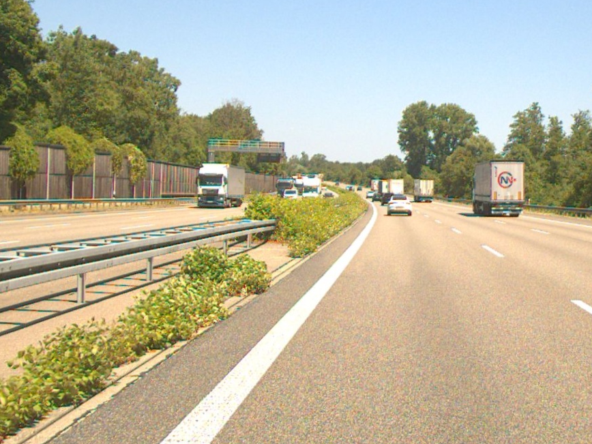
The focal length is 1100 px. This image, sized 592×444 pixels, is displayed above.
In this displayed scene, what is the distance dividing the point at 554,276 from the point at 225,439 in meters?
14.8

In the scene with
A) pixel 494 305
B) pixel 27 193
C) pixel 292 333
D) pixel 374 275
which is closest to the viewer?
pixel 292 333

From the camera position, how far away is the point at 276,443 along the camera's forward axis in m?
6.93

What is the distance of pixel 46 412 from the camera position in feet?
25.6

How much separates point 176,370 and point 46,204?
211 ft

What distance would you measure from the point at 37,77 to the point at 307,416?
68.8m

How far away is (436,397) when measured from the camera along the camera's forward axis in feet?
27.5

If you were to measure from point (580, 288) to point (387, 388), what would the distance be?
10.1 m

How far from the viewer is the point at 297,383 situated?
29.3ft

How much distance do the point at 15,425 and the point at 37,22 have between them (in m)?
66.2

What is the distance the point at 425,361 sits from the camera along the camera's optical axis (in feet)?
33.5

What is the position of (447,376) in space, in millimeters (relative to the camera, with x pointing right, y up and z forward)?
(1295, -1258, 9394)

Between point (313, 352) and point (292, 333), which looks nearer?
point (313, 352)

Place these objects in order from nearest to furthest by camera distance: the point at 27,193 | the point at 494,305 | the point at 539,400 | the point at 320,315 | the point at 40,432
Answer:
the point at 40,432 → the point at 539,400 → the point at 320,315 → the point at 494,305 → the point at 27,193

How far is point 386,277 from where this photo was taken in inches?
808

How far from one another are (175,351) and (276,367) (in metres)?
1.57

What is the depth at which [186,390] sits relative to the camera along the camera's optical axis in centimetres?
879

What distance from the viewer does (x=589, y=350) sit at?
35.6 ft

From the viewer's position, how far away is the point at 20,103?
69.1 m

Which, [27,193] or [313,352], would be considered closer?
[313,352]

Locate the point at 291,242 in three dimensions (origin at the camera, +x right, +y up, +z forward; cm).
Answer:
(-9, -49, 2774)

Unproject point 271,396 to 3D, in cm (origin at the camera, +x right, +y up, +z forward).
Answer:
(-18, -127, 853)

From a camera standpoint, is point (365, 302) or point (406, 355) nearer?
point (406, 355)
